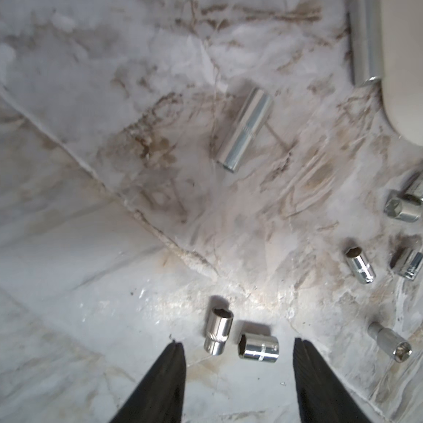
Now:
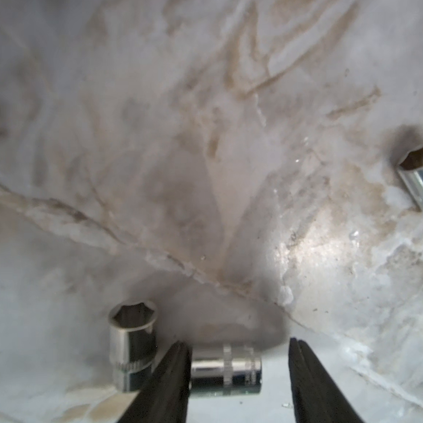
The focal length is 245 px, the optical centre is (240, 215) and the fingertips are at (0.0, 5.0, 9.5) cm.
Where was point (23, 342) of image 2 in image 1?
[154, 326]
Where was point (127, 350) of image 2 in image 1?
[222, 329]
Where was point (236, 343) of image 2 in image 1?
[266, 335]
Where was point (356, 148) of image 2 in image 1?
[328, 244]
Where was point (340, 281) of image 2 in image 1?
[317, 308]
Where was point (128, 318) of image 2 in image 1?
[221, 314]
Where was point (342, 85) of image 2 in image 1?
[324, 218]
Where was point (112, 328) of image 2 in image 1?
[215, 317]
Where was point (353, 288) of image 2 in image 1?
[323, 312]
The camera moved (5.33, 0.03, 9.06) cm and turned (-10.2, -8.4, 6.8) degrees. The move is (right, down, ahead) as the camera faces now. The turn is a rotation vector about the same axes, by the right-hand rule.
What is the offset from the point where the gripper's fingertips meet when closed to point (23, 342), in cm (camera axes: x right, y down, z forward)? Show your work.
In image 1: (154, 326)
Lens distortion: small
Corrected for the turn = (154, 326) rotated by (10.2, 8.4, -6.8) degrees = (206, 280)
Parallax in x = 206 - 23 = 183 px
Pixels from centre = 206 - 240 = -34 px
Depth = (focal length · move right - pixels from centre · move ahead) / parallax = (245 · 5.33 - (-34) · 9.06) / 183 = (1305.85 - (-308.04)) / 183 = 1613.89 / 183 = 8.8 cm
Right of the camera ≈ -7.9 cm
Down from the camera ≈ 4.3 cm
Offset = (right, down, depth) - fingertips = (-7.9, 4.3, 8.8) - (0.0, 5.0, 9.5) = (-7.9, -0.7, -0.7) cm
Between the fingers? no
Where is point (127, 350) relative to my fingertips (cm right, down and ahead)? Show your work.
In image 1: (222, 329)
Lens distortion: small
Corrected for the turn = (222, 329) rotated by (10.2, 8.4, -6.8) degrees = (268, 279)
Parallax in x = 268 - 127 = 141 px
Pixels from centre = 268 - 240 = 28 px
Depth = (focal length · move right - pixels from centre · move ahead) / parallax = (245 · 5.33 - 28 · 9.06) / 141 = (1305.85 - 253.68) / 141 = 1052.17 / 141 = 7.5 cm
Right of the camera ≈ -3.5 cm
Down from the camera ≈ 3.9 cm
Offset = (right, down, depth) - fingertips = (-3.5, 3.9, 7.5) - (0.0, 5.0, 9.5) = (-3.5, -1.1, -2.0) cm
Between the fingers? no
